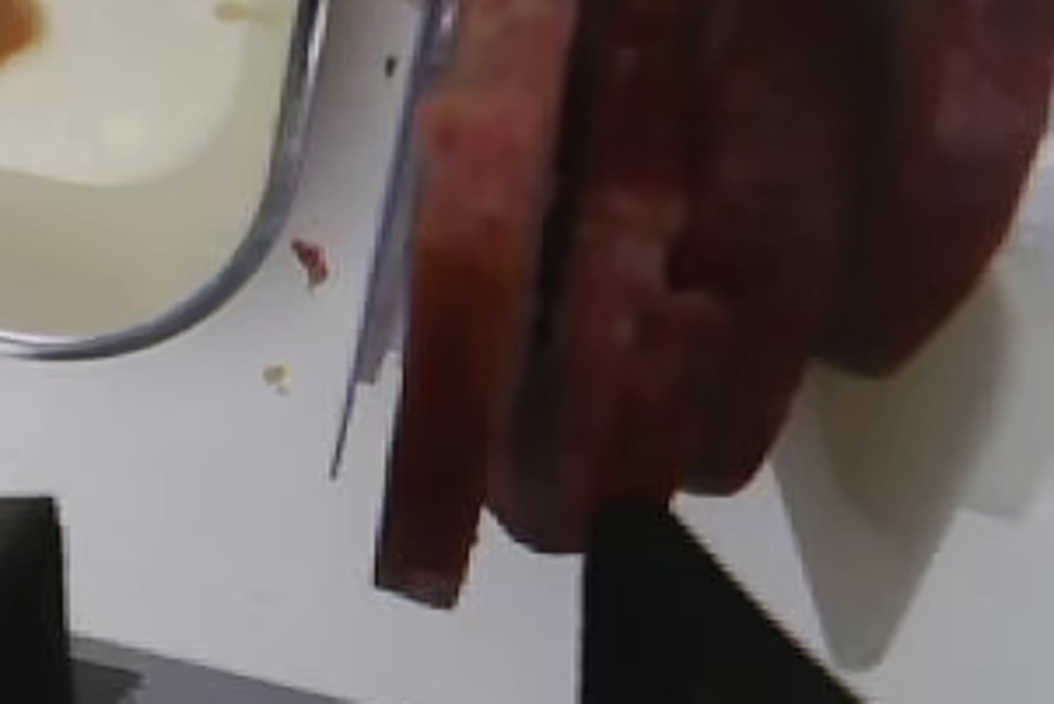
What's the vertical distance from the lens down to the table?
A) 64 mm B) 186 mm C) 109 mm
B)
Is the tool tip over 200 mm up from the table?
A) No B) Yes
A)
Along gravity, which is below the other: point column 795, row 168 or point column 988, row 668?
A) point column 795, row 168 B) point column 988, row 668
B)
